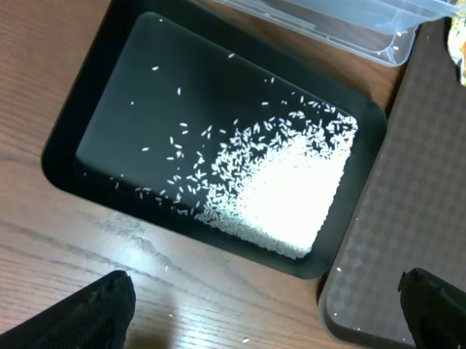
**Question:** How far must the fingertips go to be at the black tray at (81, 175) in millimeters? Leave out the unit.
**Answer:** 263

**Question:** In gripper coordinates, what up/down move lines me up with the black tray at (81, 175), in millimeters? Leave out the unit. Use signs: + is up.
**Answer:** -57

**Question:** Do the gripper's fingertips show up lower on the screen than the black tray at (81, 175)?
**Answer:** yes

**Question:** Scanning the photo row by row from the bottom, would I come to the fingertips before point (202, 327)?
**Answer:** no

